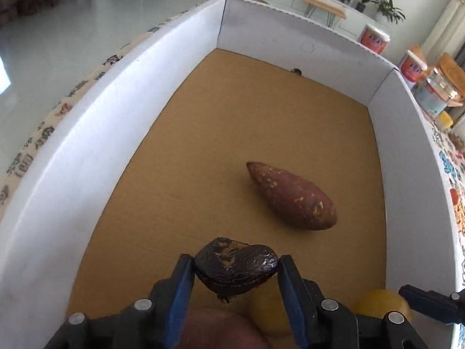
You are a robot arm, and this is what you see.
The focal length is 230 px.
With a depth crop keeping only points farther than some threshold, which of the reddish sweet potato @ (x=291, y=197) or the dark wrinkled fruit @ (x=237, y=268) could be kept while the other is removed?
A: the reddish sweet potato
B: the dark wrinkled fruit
A
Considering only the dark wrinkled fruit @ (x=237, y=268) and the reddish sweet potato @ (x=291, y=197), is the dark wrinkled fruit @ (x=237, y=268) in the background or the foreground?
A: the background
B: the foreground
B
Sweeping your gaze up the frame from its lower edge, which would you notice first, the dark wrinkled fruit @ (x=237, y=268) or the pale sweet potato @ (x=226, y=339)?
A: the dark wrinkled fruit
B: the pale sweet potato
B
